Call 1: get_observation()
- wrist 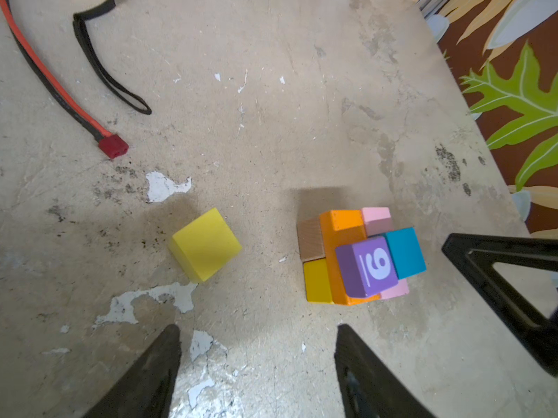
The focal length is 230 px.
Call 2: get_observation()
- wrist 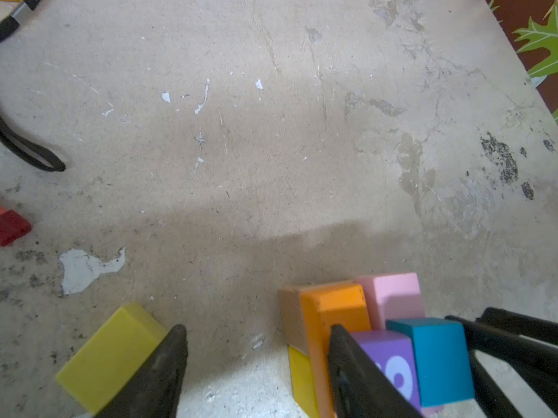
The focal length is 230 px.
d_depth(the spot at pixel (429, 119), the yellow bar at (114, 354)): 16.4 centimetres
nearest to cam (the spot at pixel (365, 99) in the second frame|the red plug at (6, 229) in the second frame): the red plug at (6, 229) in the second frame
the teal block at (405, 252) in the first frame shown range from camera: 16.4 centimetres
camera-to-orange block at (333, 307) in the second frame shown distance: 11.1 centimetres
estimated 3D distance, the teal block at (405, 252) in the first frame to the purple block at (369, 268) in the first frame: 3.7 centimetres
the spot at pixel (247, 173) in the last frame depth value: 16.1 centimetres
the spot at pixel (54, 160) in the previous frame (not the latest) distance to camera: 12.8 centimetres
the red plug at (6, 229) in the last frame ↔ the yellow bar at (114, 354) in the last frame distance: 7.8 centimetres
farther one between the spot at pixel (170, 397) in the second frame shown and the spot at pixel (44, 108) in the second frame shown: the spot at pixel (44, 108) in the second frame shown
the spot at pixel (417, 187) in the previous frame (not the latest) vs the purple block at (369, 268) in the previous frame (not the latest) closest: the purple block at (369, 268) in the previous frame (not the latest)
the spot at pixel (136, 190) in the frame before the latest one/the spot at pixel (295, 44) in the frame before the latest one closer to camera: the spot at pixel (136, 190) in the frame before the latest one
